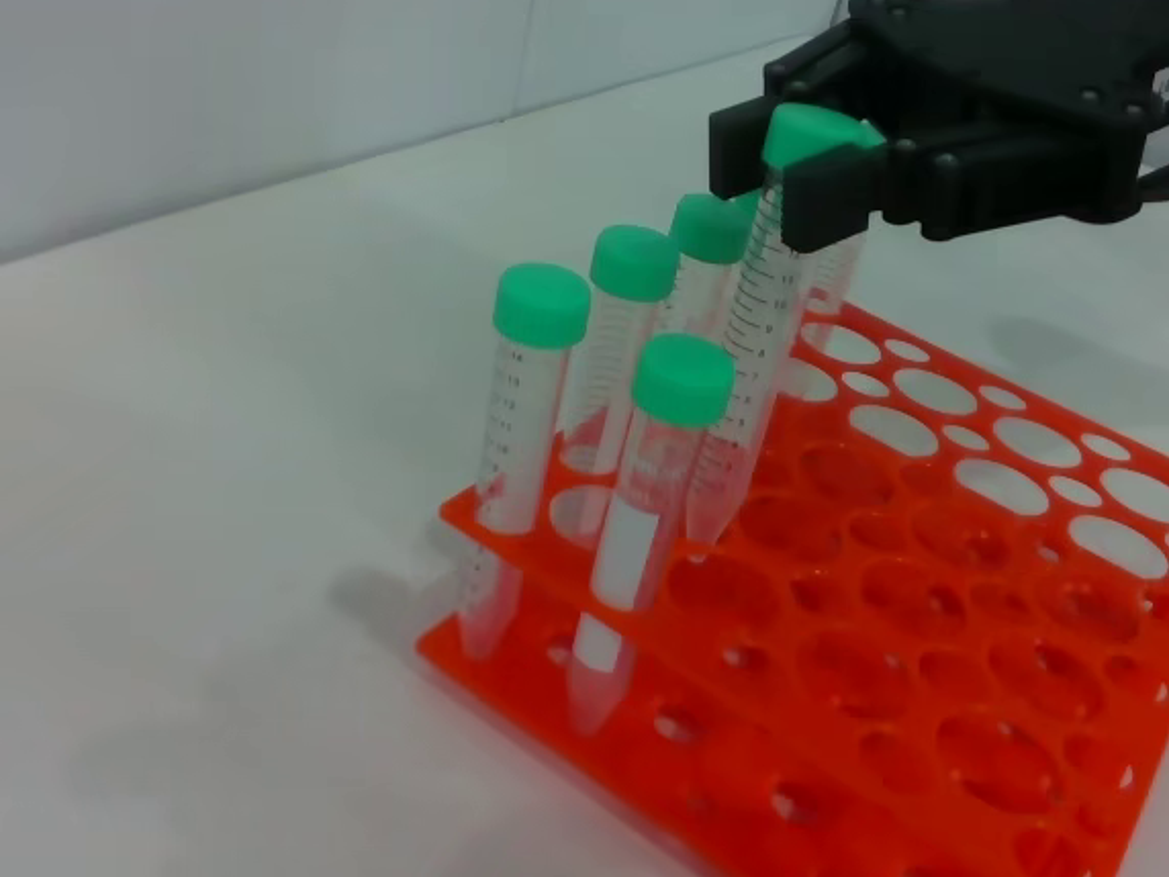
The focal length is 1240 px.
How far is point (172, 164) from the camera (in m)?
0.47
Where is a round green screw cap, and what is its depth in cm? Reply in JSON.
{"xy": [542, 303], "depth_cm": 25.4}
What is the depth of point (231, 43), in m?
0.47
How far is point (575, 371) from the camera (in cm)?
30.0
